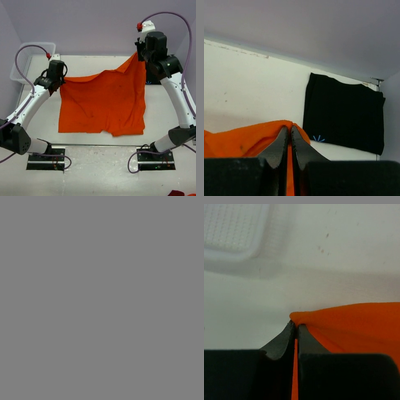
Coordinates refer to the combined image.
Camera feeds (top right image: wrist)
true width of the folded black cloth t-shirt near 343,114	0.29 m
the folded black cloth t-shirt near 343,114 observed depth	0.57 m
